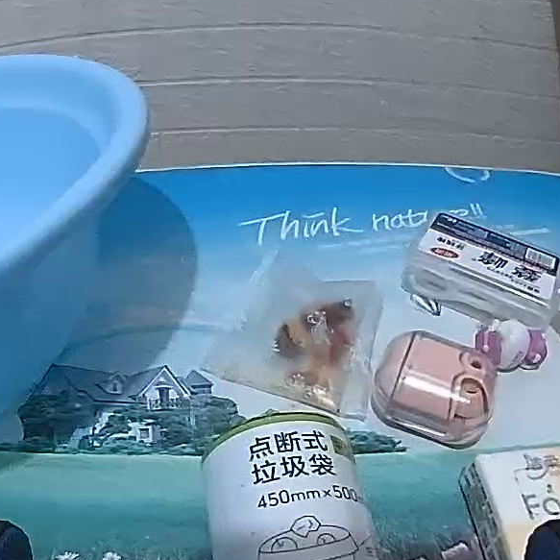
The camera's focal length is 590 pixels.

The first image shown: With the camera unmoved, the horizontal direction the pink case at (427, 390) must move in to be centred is left.
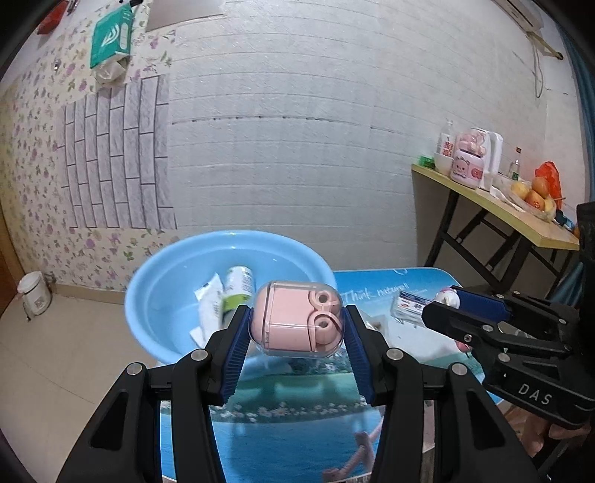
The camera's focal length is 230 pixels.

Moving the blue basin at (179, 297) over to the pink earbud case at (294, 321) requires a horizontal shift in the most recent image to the right.
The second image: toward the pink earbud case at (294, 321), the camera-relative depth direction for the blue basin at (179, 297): closer
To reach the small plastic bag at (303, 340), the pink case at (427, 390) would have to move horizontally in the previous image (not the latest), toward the left.
